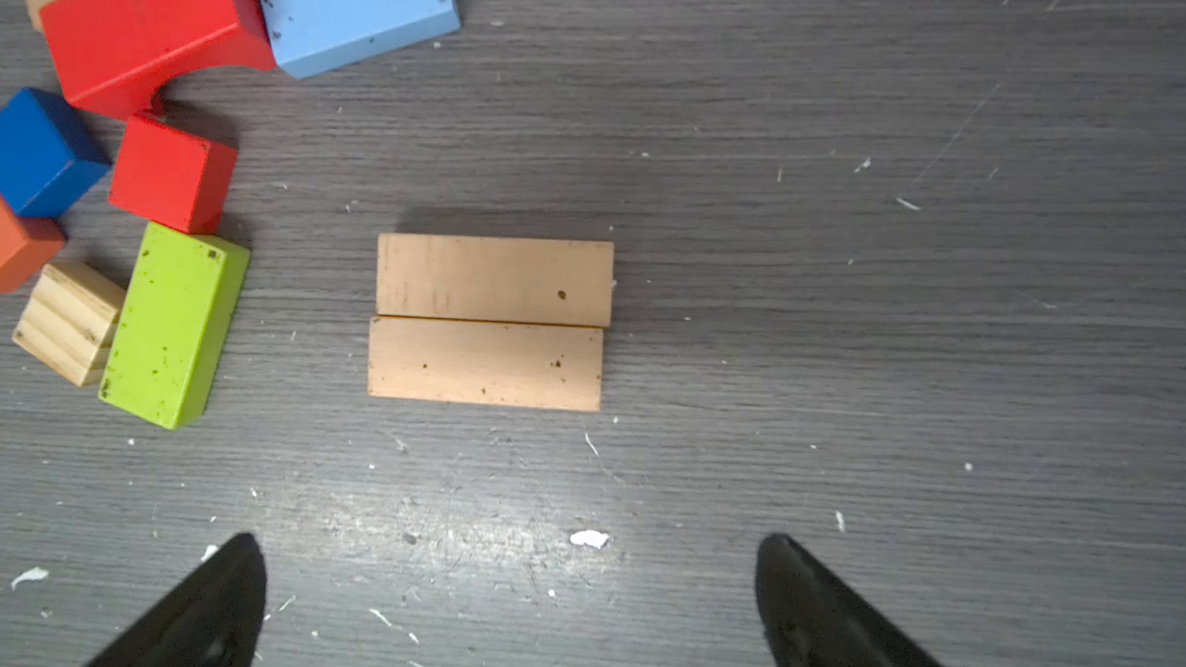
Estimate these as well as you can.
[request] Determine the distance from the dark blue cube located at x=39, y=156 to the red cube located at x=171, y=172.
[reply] roughly 5.2 cm
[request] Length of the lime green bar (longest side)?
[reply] roughly 6.3 cm
